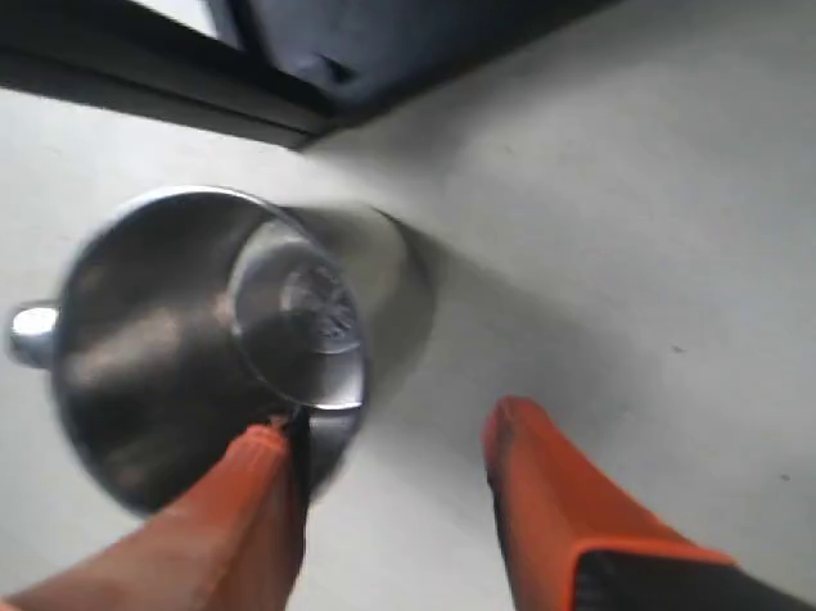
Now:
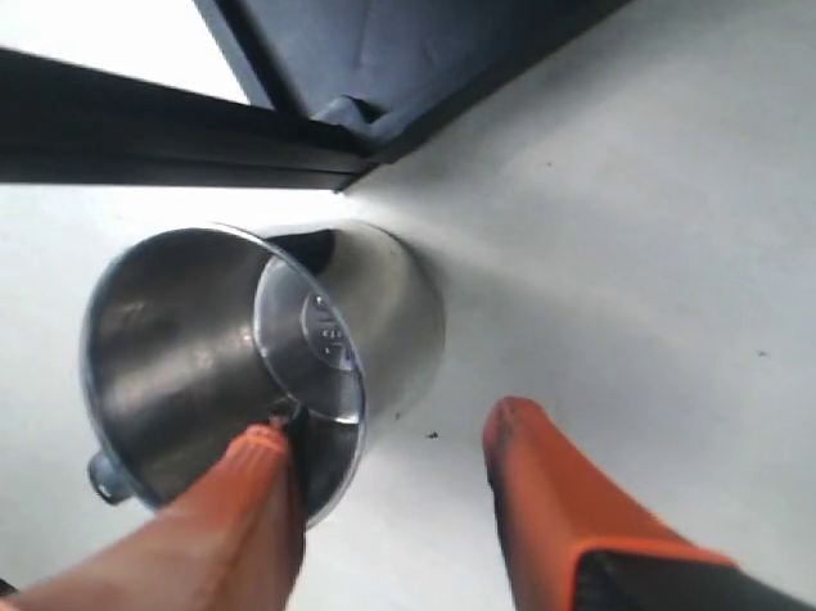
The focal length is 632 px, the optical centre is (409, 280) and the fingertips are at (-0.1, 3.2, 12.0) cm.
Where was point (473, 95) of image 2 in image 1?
[443, 74]
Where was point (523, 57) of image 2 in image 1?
[498, 41]
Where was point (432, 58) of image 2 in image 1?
[411, 33]
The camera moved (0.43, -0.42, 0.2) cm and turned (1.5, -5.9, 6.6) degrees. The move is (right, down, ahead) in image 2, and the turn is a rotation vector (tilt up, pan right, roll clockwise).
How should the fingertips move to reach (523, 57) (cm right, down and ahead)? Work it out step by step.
Match in image 1: (498, 41)
Lens distortion: small
Corrected for the turn = (498, 41) rotated by (-1.5, 5.9, -6.6) degrees = (537, 43)
Disparity in x = 537 - 523 = 14 px
Pixels from centre = 537 - 409 = 128 px
Depth = (focal length × move right - pixels from centre × move ahead) / disparity = (632 × 0.43 - 128 × 0.2) / 14 = (271.76 - 25.6) / 14 = 246.16 / 14 = 17.6 cm
Right of the camera = (x - centre x) × depth / focal length = (523 - 409) × 17.6 / 632 = 3.2 cm
Down from the camera = (y - centre y) × depth / focal length = (57 - 280) × 17.6 / 632 = -6.2 cm
Offset = (right, down, depth) - fingertips = (3.2, -6.2, 17.6) - (-0.1, 3.2, 12.0) = (3.3, -9.4, 5.6) cm
Would closing now pinch that exact spot? no
